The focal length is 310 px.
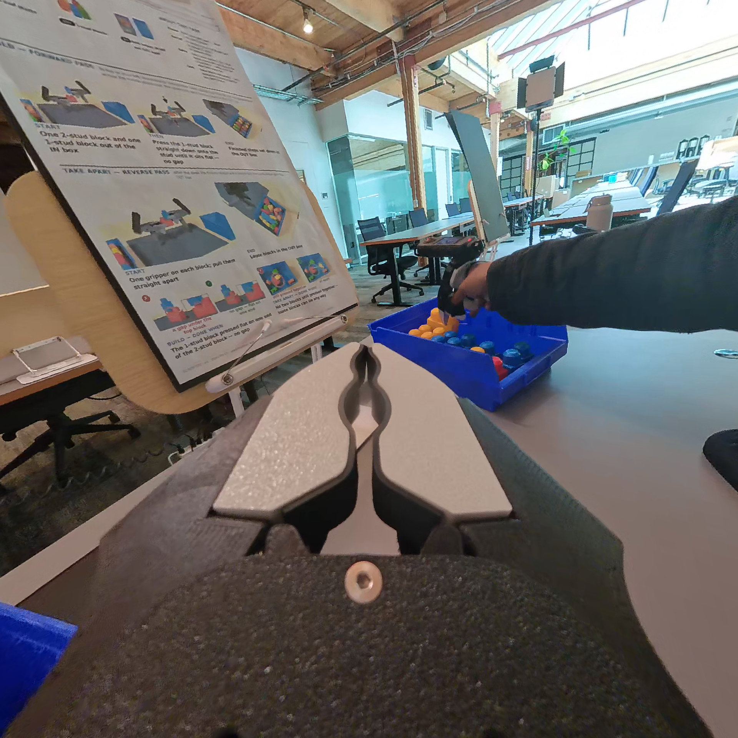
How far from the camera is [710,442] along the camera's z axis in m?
0.341

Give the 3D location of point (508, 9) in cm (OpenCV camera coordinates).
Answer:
(171.2, -441.3, 380.4)

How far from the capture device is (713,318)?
13.24 inches

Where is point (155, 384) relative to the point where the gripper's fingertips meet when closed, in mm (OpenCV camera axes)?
(-199, 23, 146)

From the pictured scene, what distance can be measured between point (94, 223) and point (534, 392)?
583 mm

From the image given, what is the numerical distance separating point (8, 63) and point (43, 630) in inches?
16.82

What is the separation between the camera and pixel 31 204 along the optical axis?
0.249 meters

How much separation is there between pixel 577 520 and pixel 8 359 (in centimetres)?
220.6

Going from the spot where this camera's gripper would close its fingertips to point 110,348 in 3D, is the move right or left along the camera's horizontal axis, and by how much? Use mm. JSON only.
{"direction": "left", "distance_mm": 225}

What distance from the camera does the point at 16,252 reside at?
186.22 inches

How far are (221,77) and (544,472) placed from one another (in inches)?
22.27

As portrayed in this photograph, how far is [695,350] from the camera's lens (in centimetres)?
53.7

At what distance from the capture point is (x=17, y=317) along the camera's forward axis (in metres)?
1.126

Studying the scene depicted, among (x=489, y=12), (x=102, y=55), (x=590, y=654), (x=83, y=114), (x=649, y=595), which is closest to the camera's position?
(x=590, y=654)

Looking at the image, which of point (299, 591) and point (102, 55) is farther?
point (102, 55)

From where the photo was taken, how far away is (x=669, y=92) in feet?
15.336

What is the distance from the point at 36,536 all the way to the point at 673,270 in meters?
2.205

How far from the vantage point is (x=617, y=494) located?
317 mm

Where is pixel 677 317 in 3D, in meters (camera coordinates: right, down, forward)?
(0.354, -0.059, 0.355)

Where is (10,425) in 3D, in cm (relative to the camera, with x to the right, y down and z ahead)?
(-129.5, 20.5, 111.7)

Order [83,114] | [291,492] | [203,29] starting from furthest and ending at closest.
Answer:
[203,29], [83,114], [291,492]

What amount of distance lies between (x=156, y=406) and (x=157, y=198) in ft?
0.692

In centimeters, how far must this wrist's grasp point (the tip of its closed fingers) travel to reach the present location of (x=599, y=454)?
37.0

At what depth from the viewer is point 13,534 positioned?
4.500 feet

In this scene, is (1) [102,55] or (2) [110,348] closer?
(2) [110,348]

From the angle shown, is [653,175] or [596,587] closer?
[596,587]

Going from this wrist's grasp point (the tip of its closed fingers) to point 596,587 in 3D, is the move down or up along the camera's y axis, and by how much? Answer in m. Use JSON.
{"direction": "down", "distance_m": 0.046}
